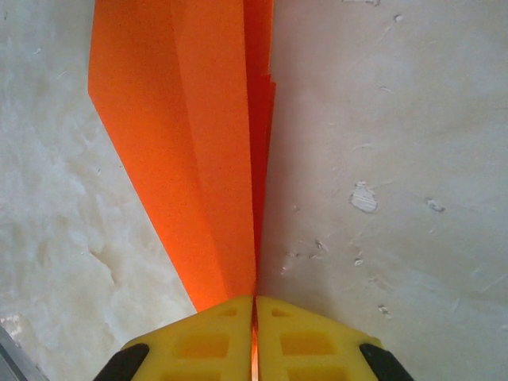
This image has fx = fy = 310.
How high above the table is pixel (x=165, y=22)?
Approximately 0.0 inches
